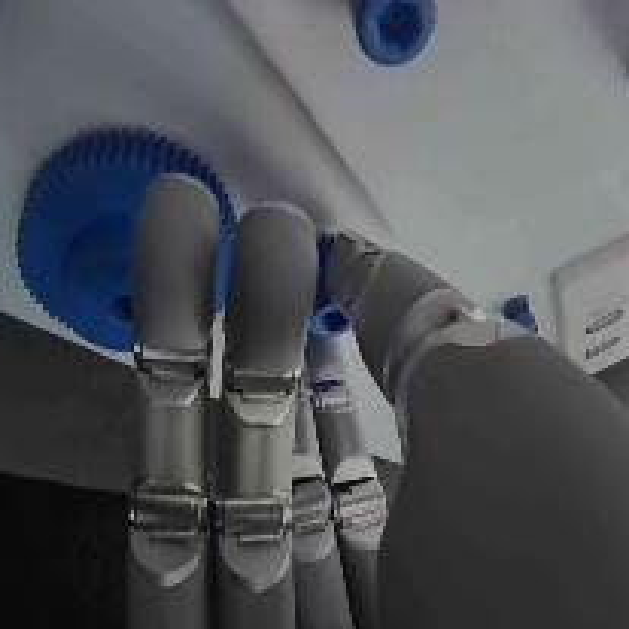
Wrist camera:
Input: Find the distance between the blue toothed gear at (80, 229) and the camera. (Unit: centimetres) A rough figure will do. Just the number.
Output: 10
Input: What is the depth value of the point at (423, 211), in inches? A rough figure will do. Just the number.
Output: 4
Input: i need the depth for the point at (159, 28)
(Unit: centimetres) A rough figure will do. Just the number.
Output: 8
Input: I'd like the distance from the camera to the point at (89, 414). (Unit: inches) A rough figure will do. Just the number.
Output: 7
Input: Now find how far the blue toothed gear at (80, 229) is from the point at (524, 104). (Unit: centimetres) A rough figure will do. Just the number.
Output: 11
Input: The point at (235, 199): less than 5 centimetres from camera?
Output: No
